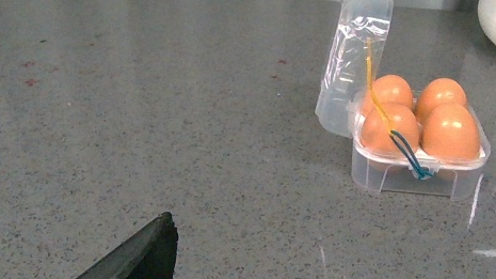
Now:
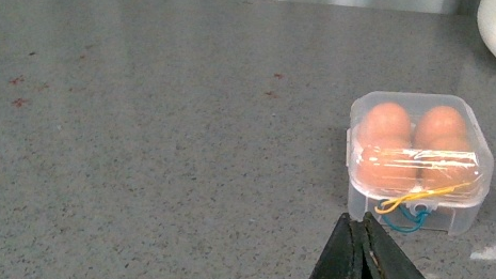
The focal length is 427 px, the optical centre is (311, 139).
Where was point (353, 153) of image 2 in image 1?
[356, 121]
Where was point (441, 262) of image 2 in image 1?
[443, 223]
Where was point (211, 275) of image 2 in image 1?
[218, 232]
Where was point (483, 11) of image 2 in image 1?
[483, 0]
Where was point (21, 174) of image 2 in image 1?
[33, 144]
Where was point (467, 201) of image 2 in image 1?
[469, 164]
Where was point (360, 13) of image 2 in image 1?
hidden
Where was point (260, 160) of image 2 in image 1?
[266, 134]
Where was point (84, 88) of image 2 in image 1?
[94, 71]
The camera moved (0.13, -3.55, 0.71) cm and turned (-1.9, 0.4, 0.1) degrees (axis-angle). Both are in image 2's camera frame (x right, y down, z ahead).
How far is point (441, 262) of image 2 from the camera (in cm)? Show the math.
Match in image 1: (443, 223)
Lens distortion: small
Corrected for the turn = (443, 223) rotated by (1.9, -0.4, -0.1) degrees = (439, 208)
Parallax in y = 208 - 262 = -54 px
Pixels from centre = 208 - 139 = 69 px
Depth = (focal length * move down - pixels from centre * move ahead) / parallax = (427 * (-3.55) - 69 * 0.71) / (-54) = (-1515.85 - 48.99) / (-54) = -1564.84 / (-54) = 29.0 cm
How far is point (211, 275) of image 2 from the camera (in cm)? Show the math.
Match in image 1: (218, 232)
Lens distortion: small
Corrected for the turn = (218, 232) rotated by (1.9, -0.4, -0.1) degrees = (216, 218)
Parallax in y = 218 - 275 = -57 px
Pixels from centre = 218 - 139 = 79 px
Depth = (focal length * move down - pixels from centre * move ahead) / parallax = (427 * (-3.55) - 79 * 0.71) / (-57) = (-1515.85 - 56.09) / (-57) = -1571.94 / (-57) = 27.6 cm
